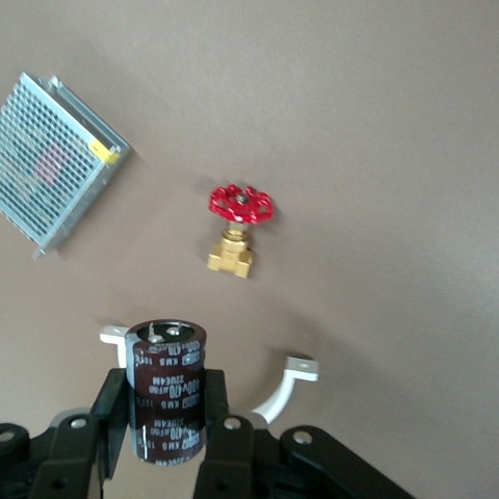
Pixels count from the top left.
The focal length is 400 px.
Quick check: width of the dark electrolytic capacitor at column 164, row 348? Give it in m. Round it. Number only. 0.03
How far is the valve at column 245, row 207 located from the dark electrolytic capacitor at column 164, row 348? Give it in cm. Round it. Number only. 19
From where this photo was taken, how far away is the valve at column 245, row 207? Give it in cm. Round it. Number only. 31
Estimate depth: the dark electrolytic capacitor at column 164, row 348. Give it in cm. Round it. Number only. 14
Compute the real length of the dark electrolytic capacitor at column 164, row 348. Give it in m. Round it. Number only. 0.05
